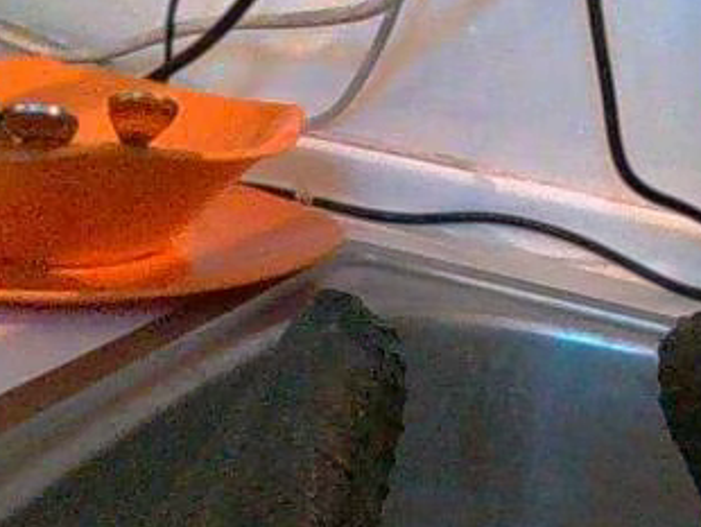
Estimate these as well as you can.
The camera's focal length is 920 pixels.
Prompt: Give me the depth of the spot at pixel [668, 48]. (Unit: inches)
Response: 17.3

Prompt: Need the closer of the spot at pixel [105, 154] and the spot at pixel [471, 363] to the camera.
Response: spot at pixel [105, 154]

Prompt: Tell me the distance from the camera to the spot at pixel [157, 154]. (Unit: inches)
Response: 12.6

